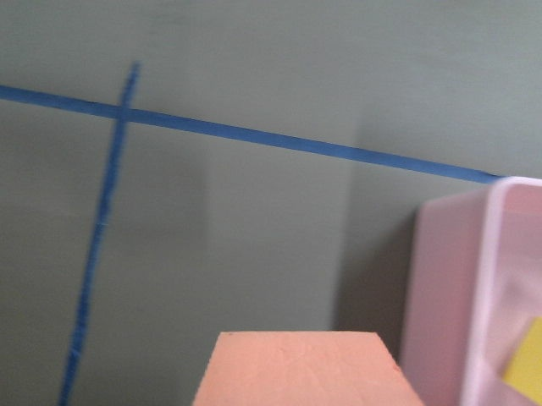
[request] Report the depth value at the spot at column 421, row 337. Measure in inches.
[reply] 11
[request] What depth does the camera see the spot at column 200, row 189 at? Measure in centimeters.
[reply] 30
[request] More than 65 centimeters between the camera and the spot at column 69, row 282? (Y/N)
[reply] N
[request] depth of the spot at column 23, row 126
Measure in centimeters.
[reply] 29
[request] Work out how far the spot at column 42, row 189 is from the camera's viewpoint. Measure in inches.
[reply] 11
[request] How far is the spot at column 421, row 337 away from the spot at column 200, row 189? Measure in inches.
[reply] 8
